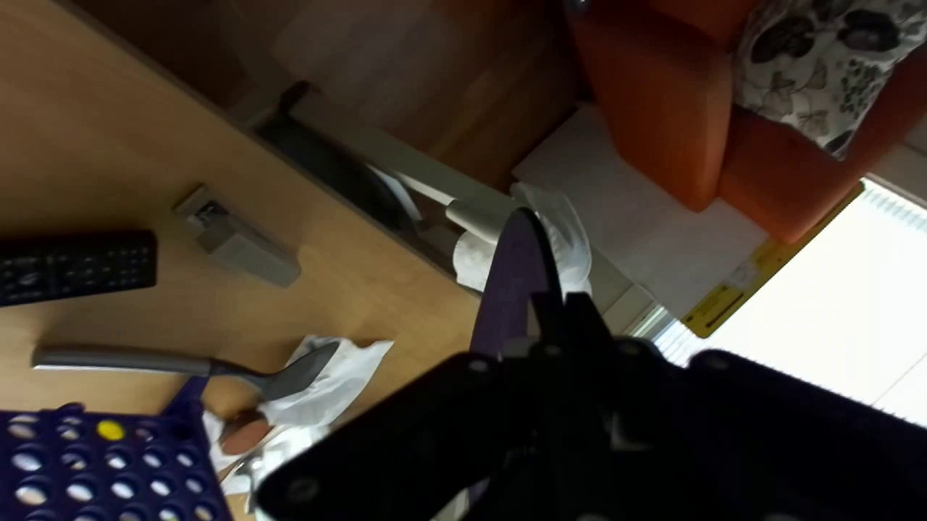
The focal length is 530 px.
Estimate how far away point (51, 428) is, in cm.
48.6
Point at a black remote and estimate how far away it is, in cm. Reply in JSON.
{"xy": [66, 266], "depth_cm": 43.9}
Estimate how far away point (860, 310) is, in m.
1.410
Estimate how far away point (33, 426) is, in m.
0.474
